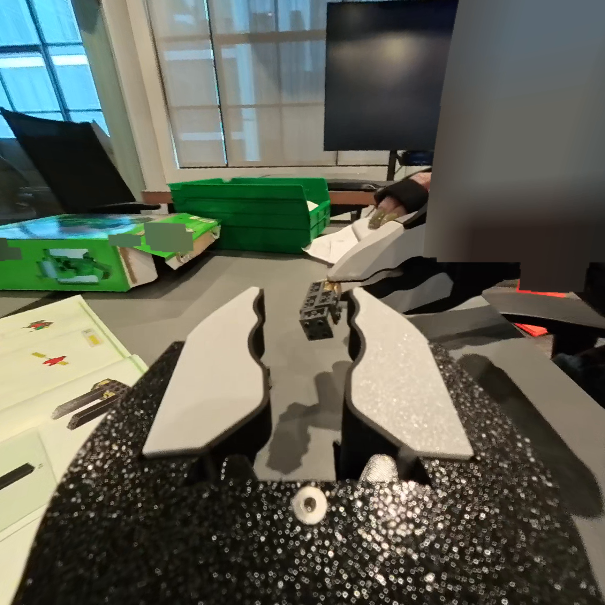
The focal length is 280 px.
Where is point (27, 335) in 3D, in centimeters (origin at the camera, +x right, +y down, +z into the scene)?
(-29.6, 3.7, 30.6)

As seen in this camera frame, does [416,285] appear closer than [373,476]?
No

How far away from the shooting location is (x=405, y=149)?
253.2 cm

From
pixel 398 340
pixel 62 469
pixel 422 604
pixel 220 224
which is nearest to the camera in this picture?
pixel 422 604

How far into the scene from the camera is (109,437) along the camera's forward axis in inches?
2.52

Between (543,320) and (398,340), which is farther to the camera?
(543,320)

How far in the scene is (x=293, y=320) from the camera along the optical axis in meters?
0.333

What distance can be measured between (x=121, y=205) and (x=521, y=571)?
1.221 m

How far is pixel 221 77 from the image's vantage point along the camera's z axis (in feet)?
11.774

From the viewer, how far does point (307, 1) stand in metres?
3.197

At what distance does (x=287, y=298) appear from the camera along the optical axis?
38.6 centimetres

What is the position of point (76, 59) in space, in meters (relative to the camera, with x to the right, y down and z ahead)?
(-2.699, -2.910, 3.496)

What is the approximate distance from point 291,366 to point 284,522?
0.694 feet

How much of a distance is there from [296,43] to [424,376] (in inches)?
176.32

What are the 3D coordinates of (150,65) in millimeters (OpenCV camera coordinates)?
(-1839, -2871, 3530)

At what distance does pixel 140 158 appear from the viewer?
3659mm

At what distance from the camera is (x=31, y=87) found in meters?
3.666

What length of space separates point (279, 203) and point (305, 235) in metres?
0.075

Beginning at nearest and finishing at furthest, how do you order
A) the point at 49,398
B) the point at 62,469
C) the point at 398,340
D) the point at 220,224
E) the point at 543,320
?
the point at 398,340 → the point at 62,469 → the point at 49,398 → the point at 543,320 → the point at 220,224

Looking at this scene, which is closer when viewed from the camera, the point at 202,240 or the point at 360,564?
the point at 360,564

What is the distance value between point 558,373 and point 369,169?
4085 millimetres

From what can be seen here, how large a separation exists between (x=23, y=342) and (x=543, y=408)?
18.88 inches

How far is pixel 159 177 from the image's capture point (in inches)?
157.79
